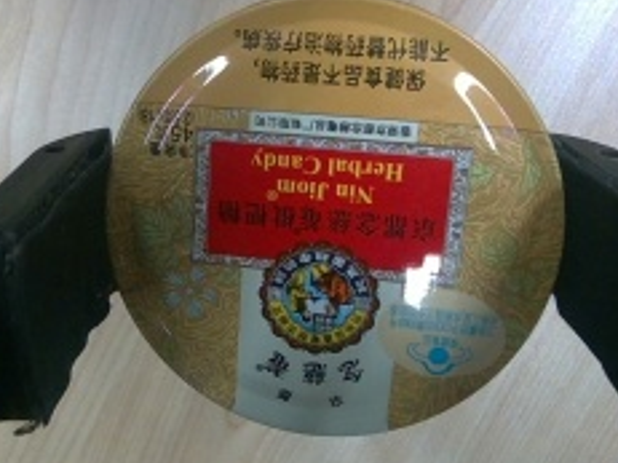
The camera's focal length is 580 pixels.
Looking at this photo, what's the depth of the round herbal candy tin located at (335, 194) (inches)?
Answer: around 3 in
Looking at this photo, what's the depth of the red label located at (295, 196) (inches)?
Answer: around 3 in
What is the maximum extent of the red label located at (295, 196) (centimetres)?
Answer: around 3 cm
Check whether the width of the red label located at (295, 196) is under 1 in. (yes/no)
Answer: yes
